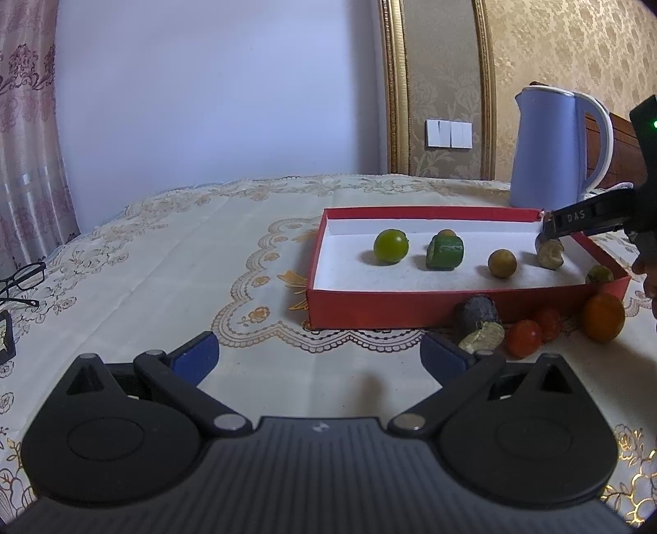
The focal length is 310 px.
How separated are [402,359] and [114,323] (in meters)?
0.247

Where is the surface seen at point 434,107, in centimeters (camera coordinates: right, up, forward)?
(36.7, 48.8, 84.4)

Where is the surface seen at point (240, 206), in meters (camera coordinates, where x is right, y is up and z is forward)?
(-0.142, 0.096, 0.534)

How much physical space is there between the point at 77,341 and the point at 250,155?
2.817ft

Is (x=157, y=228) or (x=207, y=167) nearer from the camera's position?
(x=157, y=228)

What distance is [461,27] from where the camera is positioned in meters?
0.724

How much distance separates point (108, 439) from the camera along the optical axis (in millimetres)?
46

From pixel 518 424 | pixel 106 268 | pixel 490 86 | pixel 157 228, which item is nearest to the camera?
pixel 518 424

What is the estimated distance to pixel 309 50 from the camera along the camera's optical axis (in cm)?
82.2

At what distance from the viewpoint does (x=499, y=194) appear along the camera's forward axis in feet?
1.781

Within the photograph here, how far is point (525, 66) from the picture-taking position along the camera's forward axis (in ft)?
2.674

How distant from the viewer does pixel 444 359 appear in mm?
103

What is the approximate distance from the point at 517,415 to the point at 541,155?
509mm

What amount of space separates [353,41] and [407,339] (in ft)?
3.235

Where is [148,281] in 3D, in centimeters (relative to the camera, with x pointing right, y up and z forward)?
(-19.0, -2.4, 30.1)

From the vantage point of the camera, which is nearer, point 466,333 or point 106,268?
point 466,333

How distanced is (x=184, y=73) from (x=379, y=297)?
3.317 ft

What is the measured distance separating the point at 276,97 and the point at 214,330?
2.875 feet

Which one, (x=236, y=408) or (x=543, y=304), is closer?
(x=236, y=408)

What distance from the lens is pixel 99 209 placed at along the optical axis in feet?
3.147

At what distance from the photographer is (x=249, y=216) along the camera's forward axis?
476mm

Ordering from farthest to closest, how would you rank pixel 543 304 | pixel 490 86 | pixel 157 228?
pixel 490 86 > pixel 157 228 > pixel 543 304

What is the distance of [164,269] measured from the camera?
32.7 centimetres
